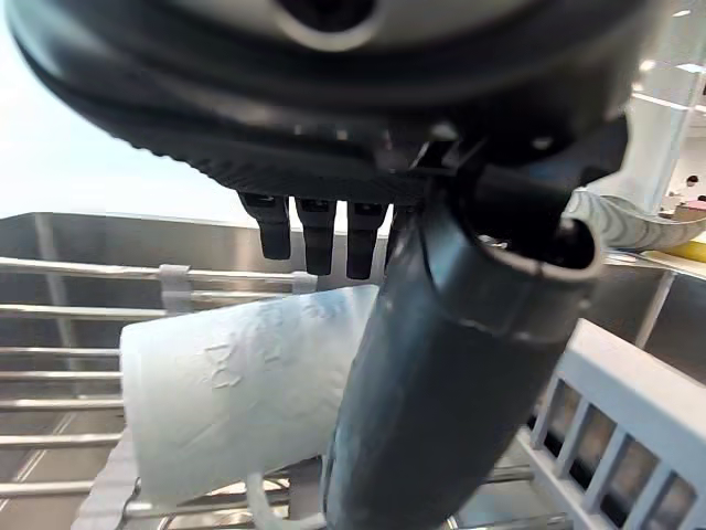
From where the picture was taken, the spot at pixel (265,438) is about 0.12 meters away.
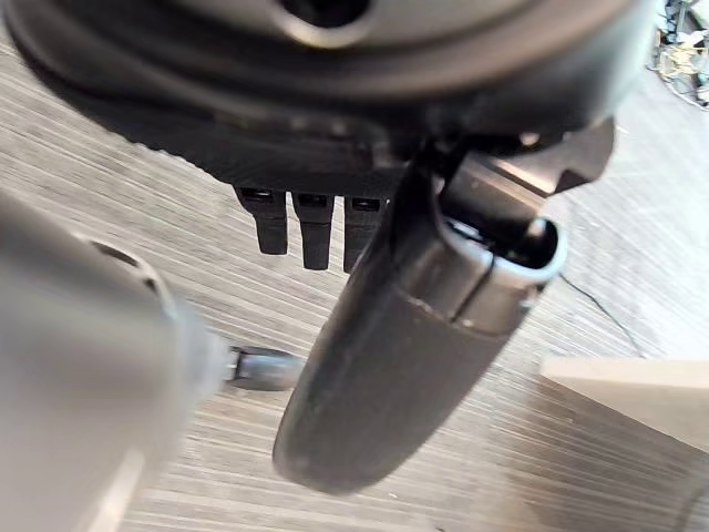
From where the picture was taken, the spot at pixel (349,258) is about 0.16 meters away.
